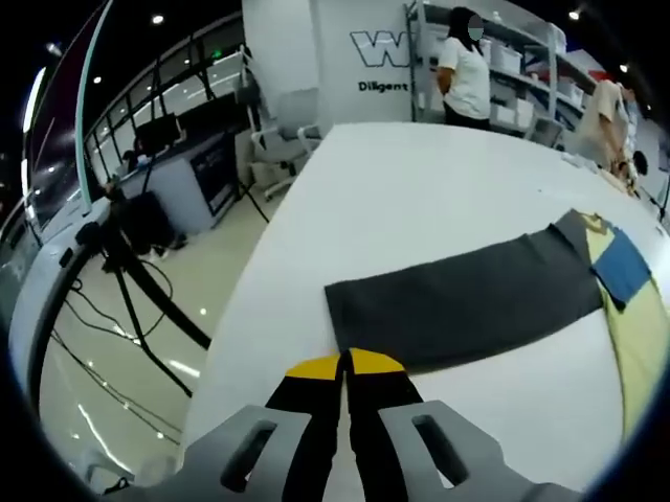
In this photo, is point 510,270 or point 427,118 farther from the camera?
point 427,118

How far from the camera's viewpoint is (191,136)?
203.5 centimetres

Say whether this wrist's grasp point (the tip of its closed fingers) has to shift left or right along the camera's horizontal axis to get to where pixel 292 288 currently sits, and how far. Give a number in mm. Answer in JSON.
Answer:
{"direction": "left", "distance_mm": 40}

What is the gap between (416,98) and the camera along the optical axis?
5.795 ft

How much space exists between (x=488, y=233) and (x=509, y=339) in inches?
5.64

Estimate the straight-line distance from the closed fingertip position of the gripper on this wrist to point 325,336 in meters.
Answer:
0.038

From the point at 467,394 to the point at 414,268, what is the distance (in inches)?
4.68

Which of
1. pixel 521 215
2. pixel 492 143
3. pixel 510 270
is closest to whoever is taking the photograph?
pixel 510 270

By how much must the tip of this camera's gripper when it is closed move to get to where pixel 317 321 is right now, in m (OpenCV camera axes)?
(-0.015, 0.006, 0.046)

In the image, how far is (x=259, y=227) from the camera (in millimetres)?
1705

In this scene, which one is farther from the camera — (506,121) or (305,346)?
(506,121)

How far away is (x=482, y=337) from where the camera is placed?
0.428 feet

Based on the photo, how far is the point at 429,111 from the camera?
1.530 m

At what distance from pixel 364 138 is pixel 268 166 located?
171.2 cm

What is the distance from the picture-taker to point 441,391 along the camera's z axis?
0.114 metres

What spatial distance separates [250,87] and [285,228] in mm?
2151

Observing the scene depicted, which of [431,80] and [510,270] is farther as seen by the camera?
[431,80]

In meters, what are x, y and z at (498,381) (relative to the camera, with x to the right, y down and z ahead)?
(0.113, 0.093, 0.107)

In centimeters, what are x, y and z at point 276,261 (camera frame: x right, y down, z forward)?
(-6.6, 1.2, 22.8)

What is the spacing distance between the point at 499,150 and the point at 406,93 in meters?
1.976

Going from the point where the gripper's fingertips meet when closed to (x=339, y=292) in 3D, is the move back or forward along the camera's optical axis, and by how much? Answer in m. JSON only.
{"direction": "forward", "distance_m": 0.058}

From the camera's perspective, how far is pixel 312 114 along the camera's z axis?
5.568 ft

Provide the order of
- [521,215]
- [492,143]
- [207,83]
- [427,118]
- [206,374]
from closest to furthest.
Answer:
[206,374]
[521,215]
[492,143]
[427,118]
[207,83]

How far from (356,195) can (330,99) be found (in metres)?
2.280

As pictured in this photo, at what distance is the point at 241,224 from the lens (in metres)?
1.776

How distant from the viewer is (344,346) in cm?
14.4

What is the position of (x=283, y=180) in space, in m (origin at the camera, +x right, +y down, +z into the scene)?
(-0.526, -0.655, 1.960)
